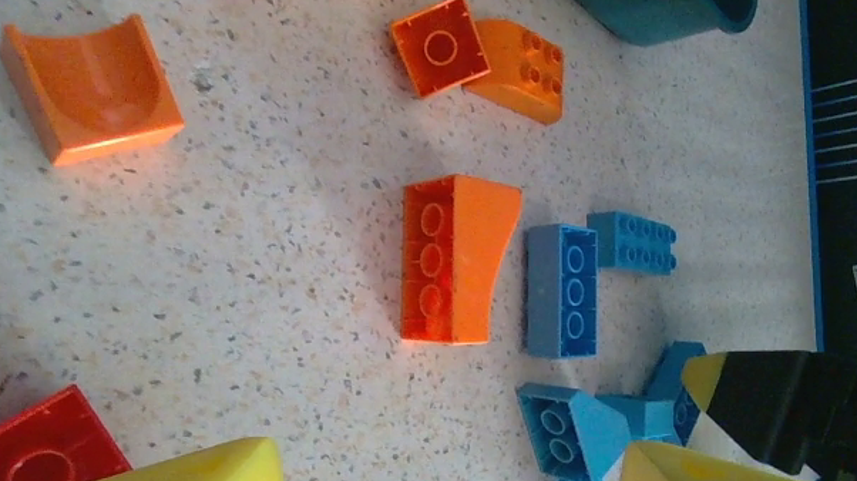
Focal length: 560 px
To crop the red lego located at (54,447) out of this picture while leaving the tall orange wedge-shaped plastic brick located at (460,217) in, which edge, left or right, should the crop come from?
left
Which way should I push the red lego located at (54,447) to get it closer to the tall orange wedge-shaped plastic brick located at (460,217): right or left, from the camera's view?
right
